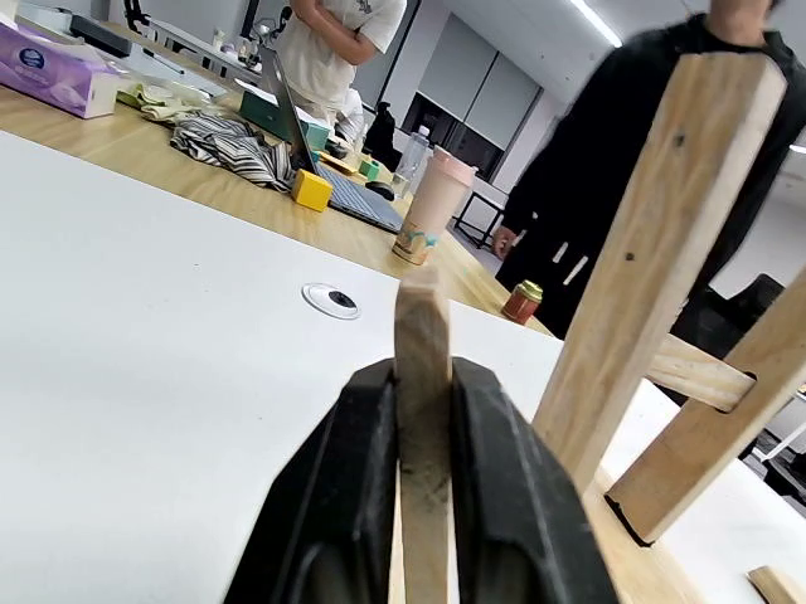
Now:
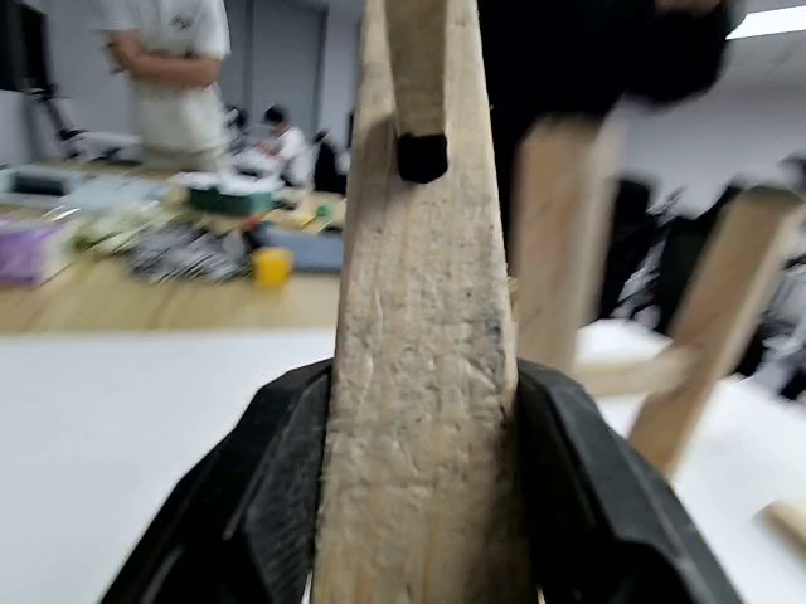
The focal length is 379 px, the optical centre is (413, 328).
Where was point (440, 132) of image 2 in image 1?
moved
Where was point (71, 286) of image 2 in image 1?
[110, 131]
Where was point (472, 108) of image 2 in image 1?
moved
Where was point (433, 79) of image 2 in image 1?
moved
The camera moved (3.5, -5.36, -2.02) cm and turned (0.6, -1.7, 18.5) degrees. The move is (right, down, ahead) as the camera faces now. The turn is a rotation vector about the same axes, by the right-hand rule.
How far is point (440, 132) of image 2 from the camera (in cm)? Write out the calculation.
In image 1: it moved, so can't triangulate
Depth ≈ 9.1 cm
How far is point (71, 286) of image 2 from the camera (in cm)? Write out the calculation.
In image 1: (110, 131)
Lens distortion: small
With the camera's turn undone = (110, 131) rotated by (-0.6, 1.7, -18.5) degrees = (85, 242)
Shift in y = 242 - 286 = -44 px
Pixels from centre = 242 - 328 = -86 px
Depth = (focal length * move down - pixels from centre * move ahead) / shift = (379 * (-5.36) - (-86) * (-2.02)) / (-44) = (-2031.44 - 173.72) / (-44) = -2205.16 / (-44) = 50.1 cm
